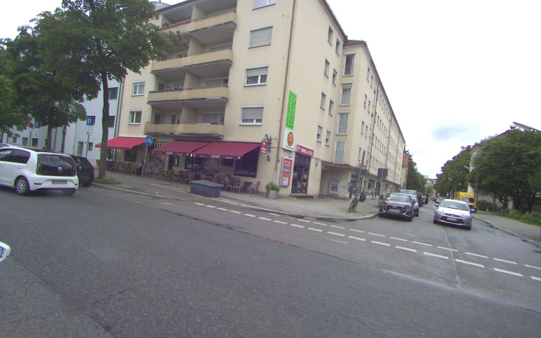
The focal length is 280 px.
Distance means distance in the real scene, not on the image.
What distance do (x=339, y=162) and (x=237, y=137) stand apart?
11015 mm

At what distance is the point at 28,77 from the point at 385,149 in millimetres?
43428

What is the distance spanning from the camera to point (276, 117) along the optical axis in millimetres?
18718

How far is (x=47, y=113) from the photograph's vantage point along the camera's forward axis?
17.5 m

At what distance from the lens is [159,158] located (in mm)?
25163

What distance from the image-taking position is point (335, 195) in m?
26.2

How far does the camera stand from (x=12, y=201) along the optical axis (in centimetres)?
756

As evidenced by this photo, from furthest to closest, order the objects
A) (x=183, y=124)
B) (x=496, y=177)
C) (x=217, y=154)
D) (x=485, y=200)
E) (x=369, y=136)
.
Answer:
1. (x=485, y=200)
2. (x=496, y=177)
3. (x=369, y=136)
4. (x=183, y=124)
5. (x=217, y=154)

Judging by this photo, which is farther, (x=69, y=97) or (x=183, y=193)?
(x=69, y=97)

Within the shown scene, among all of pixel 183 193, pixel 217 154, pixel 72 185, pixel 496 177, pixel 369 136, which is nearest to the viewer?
pixel 72 185

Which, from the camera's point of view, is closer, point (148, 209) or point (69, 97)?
point (148, 209)

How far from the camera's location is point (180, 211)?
9837 mm

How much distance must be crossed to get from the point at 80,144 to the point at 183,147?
19.1 metres

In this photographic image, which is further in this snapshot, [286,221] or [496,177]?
[496,177]

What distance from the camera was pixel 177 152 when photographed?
794 inches

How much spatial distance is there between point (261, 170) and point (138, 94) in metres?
16.5

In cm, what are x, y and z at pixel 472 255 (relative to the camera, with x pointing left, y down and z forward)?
(-577, 219, 800)

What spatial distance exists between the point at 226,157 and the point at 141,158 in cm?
1260

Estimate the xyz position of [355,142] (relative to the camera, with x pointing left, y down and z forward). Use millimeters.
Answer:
(-8039, -3183, 26774)

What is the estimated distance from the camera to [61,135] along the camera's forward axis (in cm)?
3489

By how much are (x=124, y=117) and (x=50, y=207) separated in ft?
76.0

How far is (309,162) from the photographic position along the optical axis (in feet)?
74.0

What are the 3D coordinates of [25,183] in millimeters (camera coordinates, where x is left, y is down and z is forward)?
(7650, 195, 8624)
